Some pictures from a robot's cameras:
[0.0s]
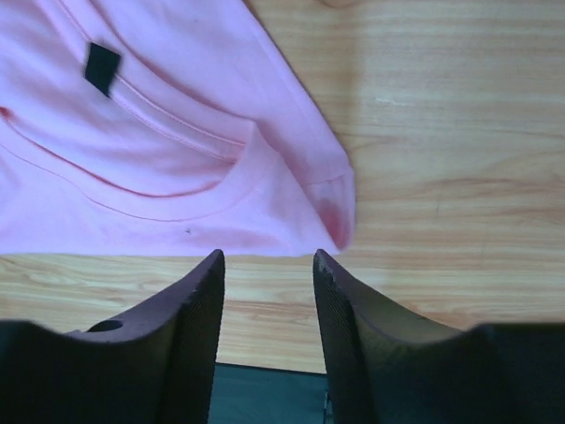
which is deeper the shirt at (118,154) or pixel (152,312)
The shirt at (118,154).
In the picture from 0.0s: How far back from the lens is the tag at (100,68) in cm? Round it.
Approx. 17 cm.
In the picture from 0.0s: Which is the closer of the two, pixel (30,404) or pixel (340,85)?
Pixel (30,404).
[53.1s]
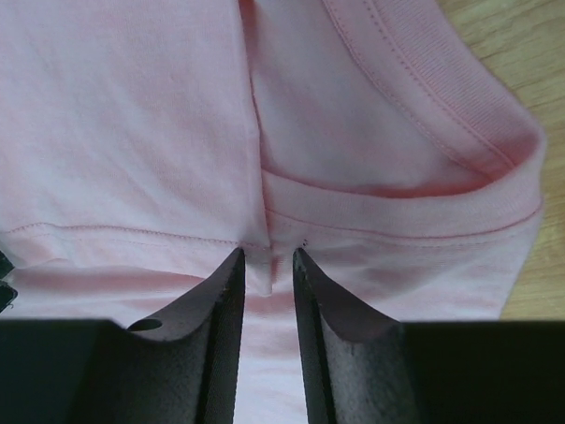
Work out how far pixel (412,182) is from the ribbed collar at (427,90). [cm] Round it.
Approx. 3 cm.
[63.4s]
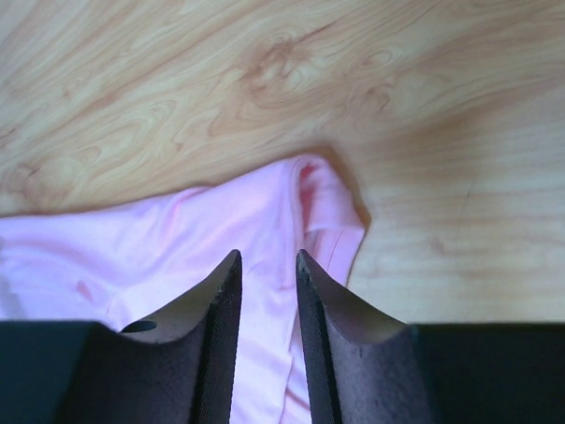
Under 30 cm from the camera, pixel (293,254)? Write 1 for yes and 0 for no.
1
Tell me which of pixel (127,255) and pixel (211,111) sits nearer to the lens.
Pixel (211,111).
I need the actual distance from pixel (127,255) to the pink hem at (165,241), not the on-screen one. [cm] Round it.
Approx. 5 cm.
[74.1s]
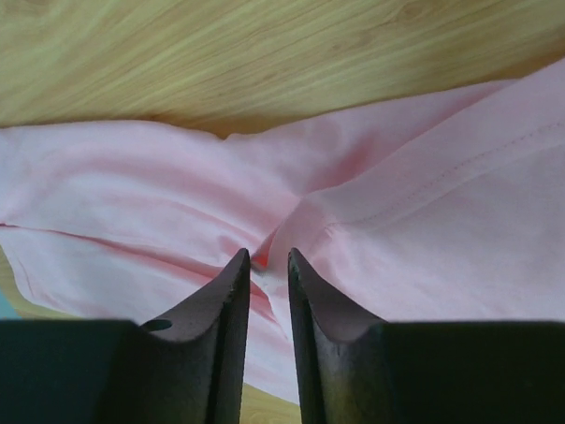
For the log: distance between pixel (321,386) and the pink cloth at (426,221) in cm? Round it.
Approx. 11 cm.
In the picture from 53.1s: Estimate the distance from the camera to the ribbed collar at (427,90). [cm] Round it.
Approx. 10 cm.
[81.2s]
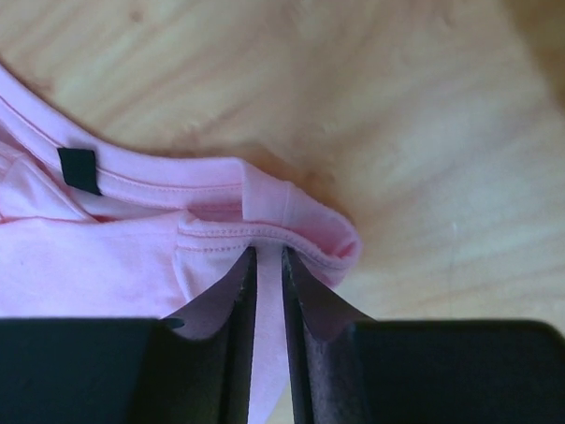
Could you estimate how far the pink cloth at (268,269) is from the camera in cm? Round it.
Approx. 15 cm.
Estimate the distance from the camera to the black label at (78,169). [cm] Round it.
Approx. 15 cm.
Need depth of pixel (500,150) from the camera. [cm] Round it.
Approx. 12 cm.
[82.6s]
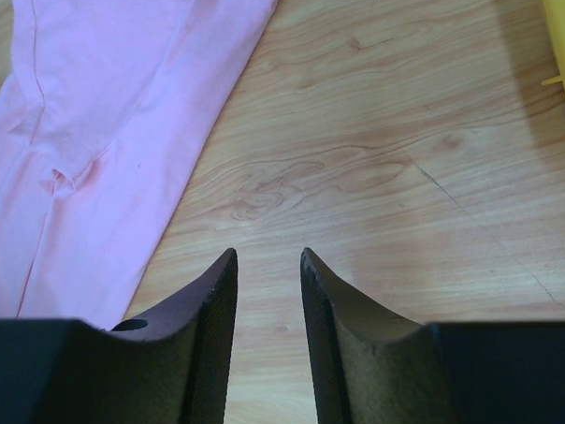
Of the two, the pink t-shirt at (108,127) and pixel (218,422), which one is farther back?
The pink t-shirt at (108,127).
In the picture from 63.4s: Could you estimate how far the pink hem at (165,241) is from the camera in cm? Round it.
Approx. 26 cm.
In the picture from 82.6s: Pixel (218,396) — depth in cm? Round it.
Approx. 9 cm.
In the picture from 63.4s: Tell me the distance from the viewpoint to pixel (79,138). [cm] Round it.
Approx. 29 cm.
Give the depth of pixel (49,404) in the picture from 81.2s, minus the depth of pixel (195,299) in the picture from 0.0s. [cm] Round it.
-7 cm.
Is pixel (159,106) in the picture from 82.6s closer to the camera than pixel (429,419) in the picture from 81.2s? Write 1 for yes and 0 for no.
0
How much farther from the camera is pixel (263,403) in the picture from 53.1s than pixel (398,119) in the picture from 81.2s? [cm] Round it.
10 cm.
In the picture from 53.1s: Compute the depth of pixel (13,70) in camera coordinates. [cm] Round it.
Approx. 12 cm.
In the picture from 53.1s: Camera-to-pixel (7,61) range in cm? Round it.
Approx. 12 cm.
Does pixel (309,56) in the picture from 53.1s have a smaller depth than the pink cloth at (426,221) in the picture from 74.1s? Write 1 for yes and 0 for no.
1
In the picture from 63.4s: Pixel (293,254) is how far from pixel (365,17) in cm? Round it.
Approx. 12 cm.
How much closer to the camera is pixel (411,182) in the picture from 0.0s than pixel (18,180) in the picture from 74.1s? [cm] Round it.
12 cm.
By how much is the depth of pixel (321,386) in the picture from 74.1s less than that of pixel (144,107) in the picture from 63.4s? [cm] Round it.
18 cm.
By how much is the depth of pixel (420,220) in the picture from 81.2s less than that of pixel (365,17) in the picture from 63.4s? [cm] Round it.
3 cm.
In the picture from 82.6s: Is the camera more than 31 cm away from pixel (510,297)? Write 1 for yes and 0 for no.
0
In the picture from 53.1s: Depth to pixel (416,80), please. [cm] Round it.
Approx. 10 cm.
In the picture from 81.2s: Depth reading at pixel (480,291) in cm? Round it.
Approx. 14 cm.
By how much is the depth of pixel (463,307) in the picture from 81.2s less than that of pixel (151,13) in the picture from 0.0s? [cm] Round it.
2 cm.
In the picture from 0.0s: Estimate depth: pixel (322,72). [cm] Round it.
Approx. 17 cm.
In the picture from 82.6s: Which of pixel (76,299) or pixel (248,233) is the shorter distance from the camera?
Pixel (248,233).
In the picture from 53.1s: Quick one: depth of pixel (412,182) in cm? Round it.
Approx. 12 cm.
